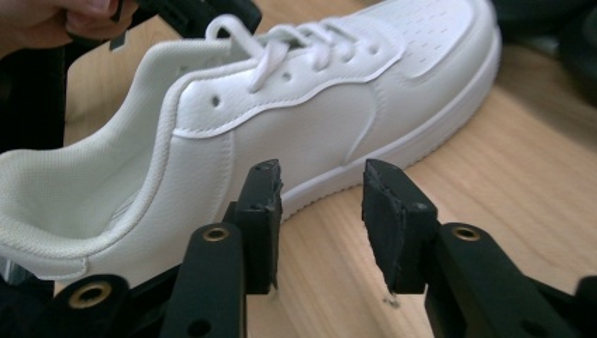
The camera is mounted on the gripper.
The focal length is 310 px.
Please tell me the depth of the sneaker seen at <282, 120> as seen from the camera. (Unit: cm) Use a full sentence.
Answer:
The sneaker seen at <282, 120> sits 12.5 centimeters from the camera.
Please tell me the depth of pixel <187, 138> as seen from the camera. (Unit: cm) Use a full sentence.
Answer:
Pixel <187, 138> sits 11.0 centimeters from the camera.
Please tell me the depth of pixel <382, 73> as seen from the camera. (Unit: cm) Use a full sentence.
Answer:
Pixel <382, 73> sits 14.1 centimeters from the camera.
Please tell me the depth of pixel <432, 195> as seen from the camera. (Unit: cm) Use a full sentence.
Answer:
Pixel <432, 195> sits 16.9 centimeters from the camera.
Please tell me the depth of pixel <396, 204> as seen from the camera. (Unit: cm) Use a full sentence.
Answer:
Pixel <396, 204> sits 7.7 centimeters from the camera.
Please tell me the depth of pixel <142, 199> as seen from the camera. (Unit: cm) Use a full sentence.
Answer:
Pixel <142, 199> sits 11.8 centimeters from the camera.
What's the camera's distance to pixel <347, 119> (cm)? Use a full sentence.
Answer:
The picture puts pixel <347, 119> at a depth of 14.1 centimeters.
